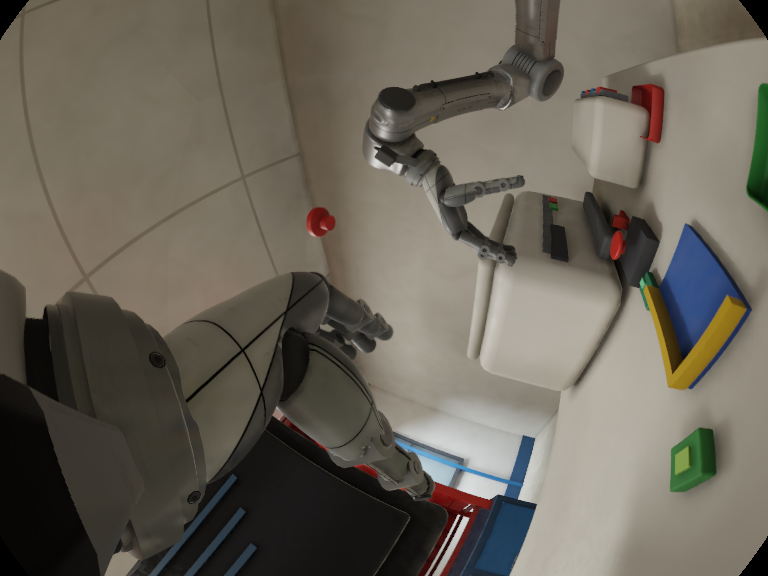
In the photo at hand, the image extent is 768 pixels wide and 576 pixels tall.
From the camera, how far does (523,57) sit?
0.330 m

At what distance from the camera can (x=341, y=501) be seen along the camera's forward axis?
356mm

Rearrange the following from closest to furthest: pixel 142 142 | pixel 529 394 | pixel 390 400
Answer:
pixel 142 142 → pixel 529 394 → pixel 390 400

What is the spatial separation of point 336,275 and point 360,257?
1.789 feet

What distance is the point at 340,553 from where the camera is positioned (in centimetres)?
28.1

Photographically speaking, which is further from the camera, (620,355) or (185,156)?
(185,156)

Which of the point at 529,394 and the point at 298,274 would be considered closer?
the point at 298,274

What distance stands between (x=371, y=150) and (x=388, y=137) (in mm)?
46

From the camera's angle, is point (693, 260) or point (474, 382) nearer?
point (693, 260)

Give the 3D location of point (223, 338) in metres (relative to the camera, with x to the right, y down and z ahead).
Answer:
(-0.041, 0.013, 0.061)

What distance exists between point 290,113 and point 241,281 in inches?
66.15

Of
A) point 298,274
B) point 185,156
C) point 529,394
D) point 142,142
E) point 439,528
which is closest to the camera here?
point 298,274

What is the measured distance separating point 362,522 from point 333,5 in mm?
2852

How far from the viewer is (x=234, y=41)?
1384 millimetres

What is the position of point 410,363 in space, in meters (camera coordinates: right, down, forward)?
(0.368, 1.050, 3.724)

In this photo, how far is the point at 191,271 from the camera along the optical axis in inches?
70.45

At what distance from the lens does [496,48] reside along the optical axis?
118.1 centimetres

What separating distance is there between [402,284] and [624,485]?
2.704 meters

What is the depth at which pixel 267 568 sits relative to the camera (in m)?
0.249

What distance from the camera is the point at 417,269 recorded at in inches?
104.85

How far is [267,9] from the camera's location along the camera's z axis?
1440 mm

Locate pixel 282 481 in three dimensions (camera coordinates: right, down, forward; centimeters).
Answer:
(-18.2, 34.6, 38.5)

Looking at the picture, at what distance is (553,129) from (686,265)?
1678mm
